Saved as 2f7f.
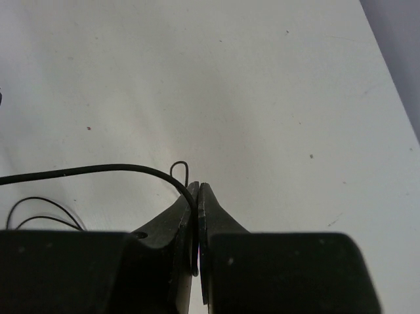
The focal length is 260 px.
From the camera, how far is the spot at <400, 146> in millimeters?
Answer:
451 mm.
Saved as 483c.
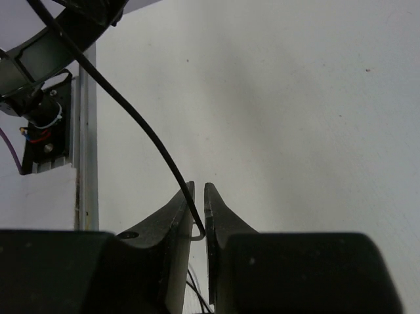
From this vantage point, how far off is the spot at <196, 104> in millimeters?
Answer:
470 mm.
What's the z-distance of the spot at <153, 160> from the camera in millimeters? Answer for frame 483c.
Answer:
437 mm.
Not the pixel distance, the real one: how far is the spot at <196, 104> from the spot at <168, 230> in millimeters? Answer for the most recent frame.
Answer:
406 mm.
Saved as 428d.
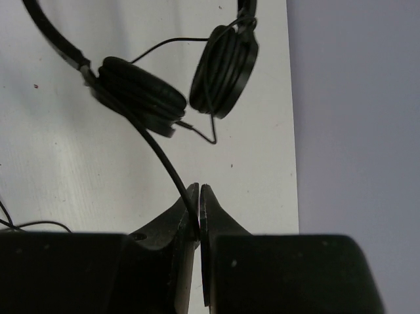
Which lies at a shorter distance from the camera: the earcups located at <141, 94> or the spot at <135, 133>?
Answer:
The earcups located at <141, 94>.
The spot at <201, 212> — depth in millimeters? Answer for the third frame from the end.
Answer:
99 mm.
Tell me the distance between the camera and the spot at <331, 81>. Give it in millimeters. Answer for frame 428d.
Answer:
540 mm.
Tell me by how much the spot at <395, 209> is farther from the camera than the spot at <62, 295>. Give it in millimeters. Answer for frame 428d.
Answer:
467 mm.
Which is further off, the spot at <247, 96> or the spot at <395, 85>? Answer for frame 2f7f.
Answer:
The spot at <395, 85>.
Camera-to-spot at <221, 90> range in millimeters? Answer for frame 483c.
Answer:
473 mm.
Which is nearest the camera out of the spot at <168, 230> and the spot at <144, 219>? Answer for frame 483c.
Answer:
The spot at <168, 230>.
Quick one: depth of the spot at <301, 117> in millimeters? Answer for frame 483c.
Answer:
410 mm.
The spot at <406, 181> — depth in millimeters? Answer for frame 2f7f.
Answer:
447 mm.
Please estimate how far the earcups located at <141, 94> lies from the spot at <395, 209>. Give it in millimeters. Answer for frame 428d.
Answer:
541 mm.
